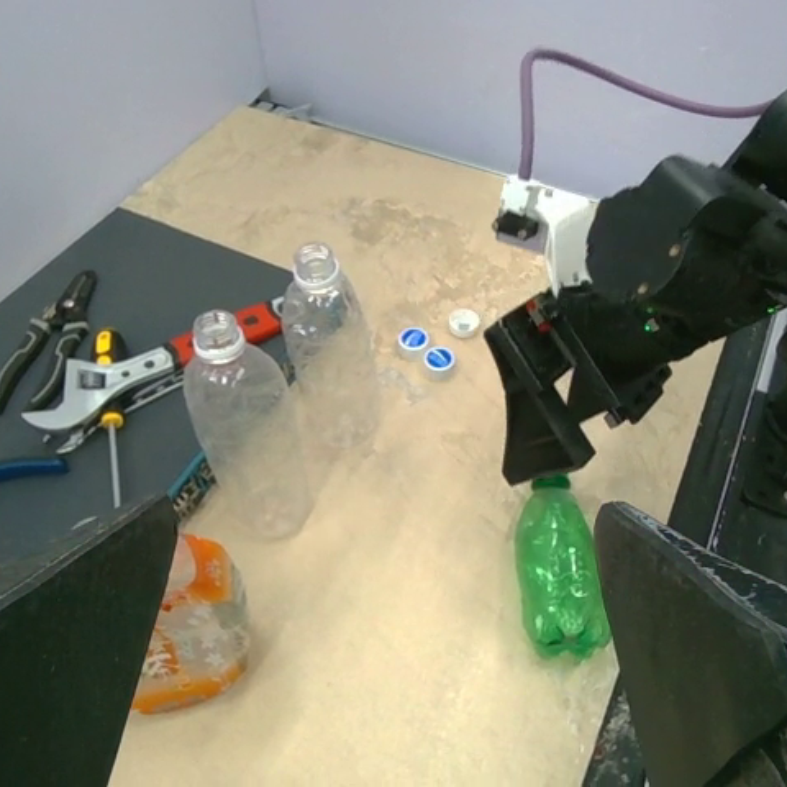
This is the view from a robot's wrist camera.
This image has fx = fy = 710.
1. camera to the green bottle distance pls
52.0 centimetres.
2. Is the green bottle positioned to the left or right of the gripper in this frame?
Right.
